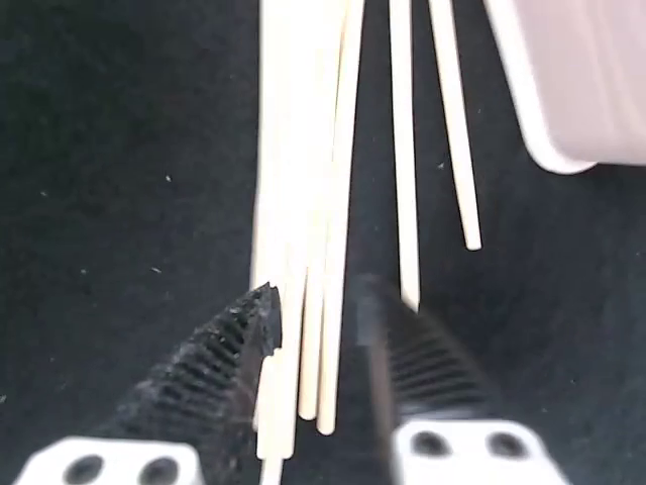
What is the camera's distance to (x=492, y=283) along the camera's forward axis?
0.163 metres

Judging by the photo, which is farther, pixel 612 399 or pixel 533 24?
pixel 612 399

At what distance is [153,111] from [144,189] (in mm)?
22

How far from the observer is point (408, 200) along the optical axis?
0.490ft

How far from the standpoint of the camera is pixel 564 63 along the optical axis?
0.435 ft

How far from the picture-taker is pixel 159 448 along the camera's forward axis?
0.076 meters

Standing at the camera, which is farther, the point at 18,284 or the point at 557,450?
the point at 557,450

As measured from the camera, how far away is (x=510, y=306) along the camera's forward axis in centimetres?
16.7

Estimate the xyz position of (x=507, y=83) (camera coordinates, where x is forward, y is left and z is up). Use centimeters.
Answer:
(15.0, -6.2, 5.0)

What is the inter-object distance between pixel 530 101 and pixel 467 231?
0.047 meters

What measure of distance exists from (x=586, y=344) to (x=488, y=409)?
11.9 centimetres

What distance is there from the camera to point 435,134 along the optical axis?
0.148 meters

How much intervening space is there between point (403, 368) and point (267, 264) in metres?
0.059

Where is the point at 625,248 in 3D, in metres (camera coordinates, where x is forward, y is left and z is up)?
(0.174, -0.116, -0.005)

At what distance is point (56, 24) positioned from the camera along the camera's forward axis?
12.1 cm

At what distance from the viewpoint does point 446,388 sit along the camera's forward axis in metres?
0.090

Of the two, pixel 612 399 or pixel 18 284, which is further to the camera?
pixel 612 399

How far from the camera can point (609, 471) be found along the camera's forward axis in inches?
7.65

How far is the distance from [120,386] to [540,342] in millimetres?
148

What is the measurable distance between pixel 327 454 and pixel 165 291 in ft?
0.268

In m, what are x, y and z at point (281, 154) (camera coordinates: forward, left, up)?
(0.138, 0.011, 0.025)
